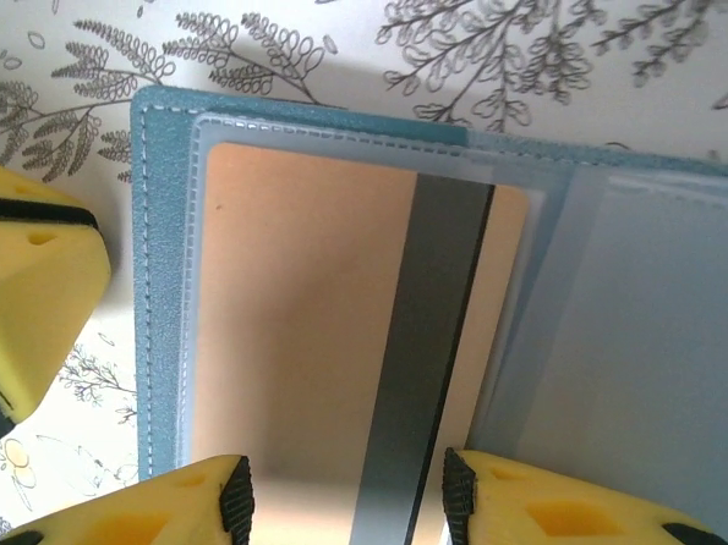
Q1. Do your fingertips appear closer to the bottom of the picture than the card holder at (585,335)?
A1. Yes.

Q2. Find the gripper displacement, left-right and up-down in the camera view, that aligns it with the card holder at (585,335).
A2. 3.9 cm to the right and 3.2 cm up should do it.

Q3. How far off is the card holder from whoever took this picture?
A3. Maybe 7.8 cm.

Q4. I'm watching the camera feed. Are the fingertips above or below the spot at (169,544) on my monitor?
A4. In the picture, the fingertips are above the spot at (169,544).

